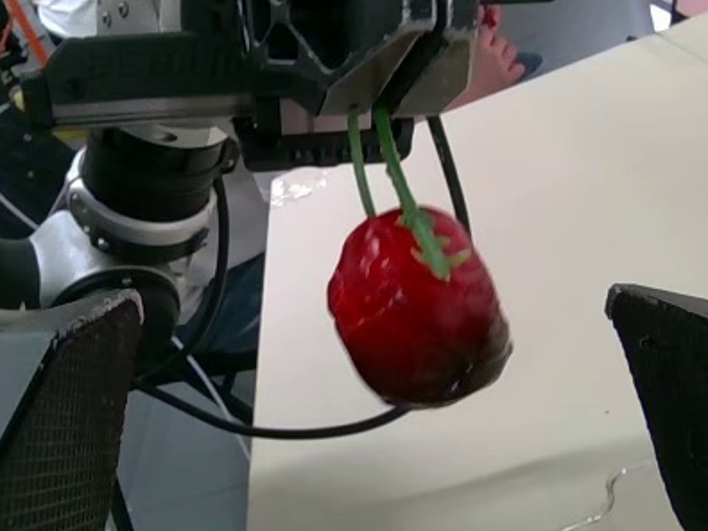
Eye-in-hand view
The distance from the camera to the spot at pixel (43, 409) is 6.7 cm.
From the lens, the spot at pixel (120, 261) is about 31.1 cm away.
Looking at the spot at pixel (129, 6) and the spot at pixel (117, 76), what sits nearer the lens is the spot at pixel (117, 76).
